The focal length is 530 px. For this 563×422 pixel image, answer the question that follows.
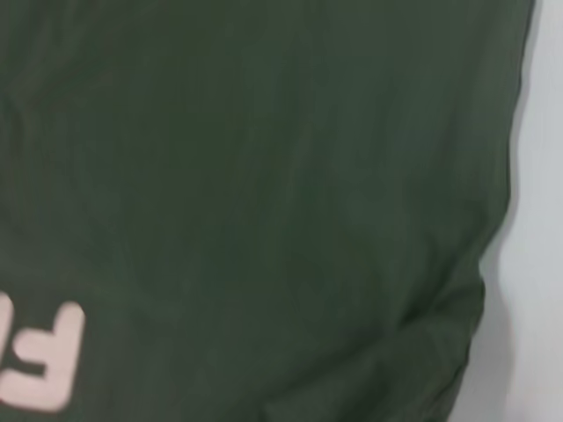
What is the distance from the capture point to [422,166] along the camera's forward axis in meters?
0.26

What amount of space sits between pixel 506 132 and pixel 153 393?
206 millimetres

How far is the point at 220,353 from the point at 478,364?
0.374 ft

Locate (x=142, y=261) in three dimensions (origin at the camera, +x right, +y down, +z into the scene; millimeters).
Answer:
(-70, 24, 260)

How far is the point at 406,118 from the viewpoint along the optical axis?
268mm

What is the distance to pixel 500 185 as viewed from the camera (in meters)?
0.25

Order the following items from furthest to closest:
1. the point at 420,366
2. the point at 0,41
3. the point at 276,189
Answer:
the point at 0,41, the point at 276,189, the point at 420,366

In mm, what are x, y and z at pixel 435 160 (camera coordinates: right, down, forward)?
(72, -25, 260)

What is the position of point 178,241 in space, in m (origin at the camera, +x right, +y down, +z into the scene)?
(-0.053, 0.014, 0.261)

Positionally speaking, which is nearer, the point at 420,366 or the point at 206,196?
the point at 420,366

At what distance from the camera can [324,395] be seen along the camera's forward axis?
0.23m

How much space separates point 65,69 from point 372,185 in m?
0.18

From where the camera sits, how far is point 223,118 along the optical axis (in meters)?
0.28

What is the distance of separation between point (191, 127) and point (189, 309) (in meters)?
0.09

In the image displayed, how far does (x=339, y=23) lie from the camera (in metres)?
0.29

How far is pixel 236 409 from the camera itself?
0.24m

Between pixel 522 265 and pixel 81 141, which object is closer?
pixel 522 265

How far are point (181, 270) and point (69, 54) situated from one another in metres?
0.14

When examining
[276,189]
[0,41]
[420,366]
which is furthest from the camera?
[0,41]

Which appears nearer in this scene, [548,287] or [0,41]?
[548,287]

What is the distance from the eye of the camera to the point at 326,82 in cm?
27.8

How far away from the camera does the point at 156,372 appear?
244 mm

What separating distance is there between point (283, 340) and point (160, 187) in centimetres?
9.8
